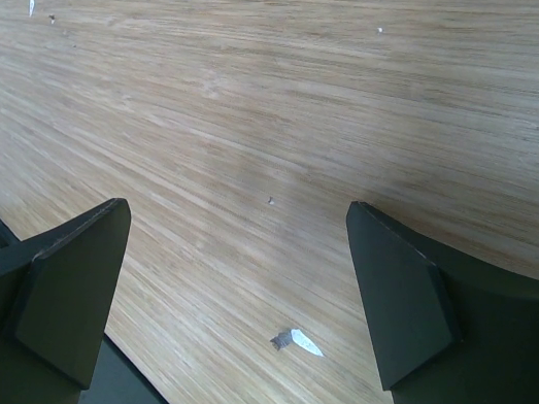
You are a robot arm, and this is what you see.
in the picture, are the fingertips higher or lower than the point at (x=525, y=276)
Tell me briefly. In the picture, the fingertips appear higher than the point at (x=525, y=276).
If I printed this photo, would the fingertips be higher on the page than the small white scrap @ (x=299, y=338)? Yes.
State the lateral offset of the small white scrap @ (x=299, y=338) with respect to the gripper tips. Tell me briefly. Maybe 1.1 in to the right.
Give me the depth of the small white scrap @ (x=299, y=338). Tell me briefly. Close to 6.8 in.
